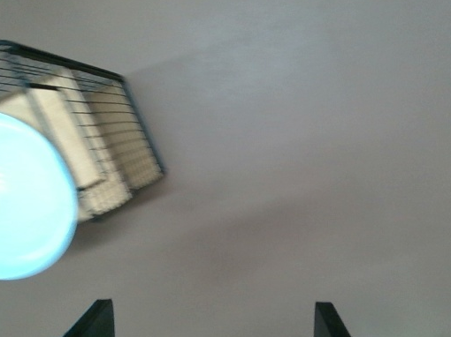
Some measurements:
Query: Estimate how far the plate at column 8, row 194 sits to the left or right of the gripper tips. Use centimetres.
Result: 23.7 centimeters to the left, approximately.
Query: How far should the end effector advance along its axis to be level with the plate (centimetres)?
Result: Roughly 20.8 centimeters ahead of the tips.
